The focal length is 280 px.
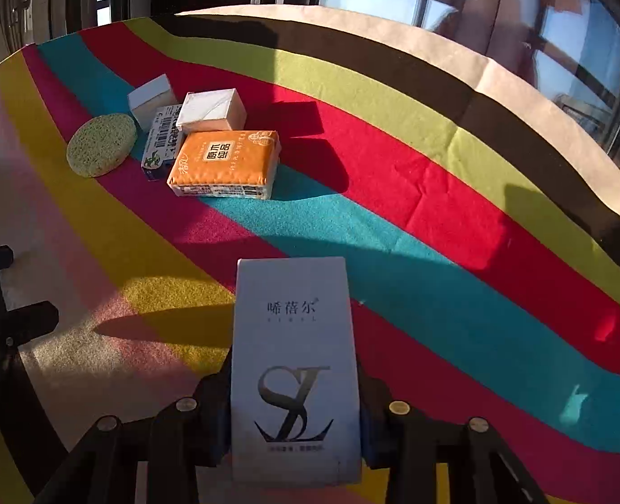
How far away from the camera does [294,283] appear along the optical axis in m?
0.10

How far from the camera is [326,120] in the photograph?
0.671 feet

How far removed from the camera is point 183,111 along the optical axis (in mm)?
181

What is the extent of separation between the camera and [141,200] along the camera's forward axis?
16.9cm

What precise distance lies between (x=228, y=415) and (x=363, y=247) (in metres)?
0.12

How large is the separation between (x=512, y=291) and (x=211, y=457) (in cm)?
19.6

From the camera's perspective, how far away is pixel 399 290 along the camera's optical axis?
145 millimetres

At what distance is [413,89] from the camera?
0.19 m

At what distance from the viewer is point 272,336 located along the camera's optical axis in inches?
3.64

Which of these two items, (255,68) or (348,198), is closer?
(348,198)

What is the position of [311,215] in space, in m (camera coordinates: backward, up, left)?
(-0.172, 0.023, -0.001)

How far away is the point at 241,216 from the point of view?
16.7 cm

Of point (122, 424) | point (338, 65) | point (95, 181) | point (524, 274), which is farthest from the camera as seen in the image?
point (338, 65)

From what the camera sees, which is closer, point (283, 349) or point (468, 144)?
point (283, 349)

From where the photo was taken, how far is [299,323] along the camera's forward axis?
95 millimetres

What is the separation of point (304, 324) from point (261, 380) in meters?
0.03

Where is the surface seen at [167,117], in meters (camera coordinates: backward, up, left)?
(-0.192, 0.118, 0.118)

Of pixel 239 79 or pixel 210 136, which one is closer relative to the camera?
pixel 210 136

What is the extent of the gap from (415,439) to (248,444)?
5.1 centimetres

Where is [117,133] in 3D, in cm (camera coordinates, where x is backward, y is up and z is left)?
(-19.6, 11.8, 17.7)

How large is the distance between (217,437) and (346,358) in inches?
1.96

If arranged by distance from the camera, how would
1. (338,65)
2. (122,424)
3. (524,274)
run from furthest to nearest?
(338,65), (524,274), (122,424)

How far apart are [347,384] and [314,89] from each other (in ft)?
0.74
